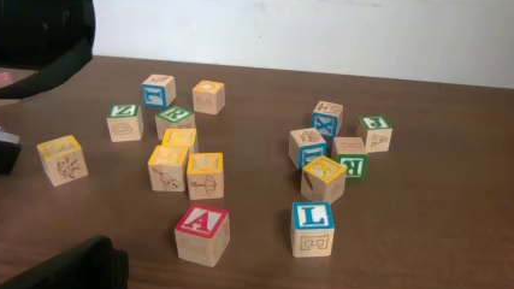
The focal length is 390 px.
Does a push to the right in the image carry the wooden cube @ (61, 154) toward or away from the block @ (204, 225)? Toward.
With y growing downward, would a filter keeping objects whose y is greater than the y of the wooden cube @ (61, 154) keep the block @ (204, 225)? Yes.
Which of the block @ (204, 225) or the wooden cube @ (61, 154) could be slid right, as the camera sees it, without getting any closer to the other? The block.
